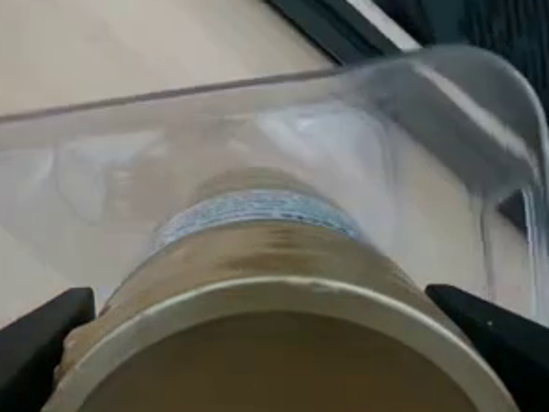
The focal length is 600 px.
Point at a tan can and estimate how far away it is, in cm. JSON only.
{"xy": [279, 405], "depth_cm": 7.2}
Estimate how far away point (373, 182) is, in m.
0.287
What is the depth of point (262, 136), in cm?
28.5
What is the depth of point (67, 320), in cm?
9.1
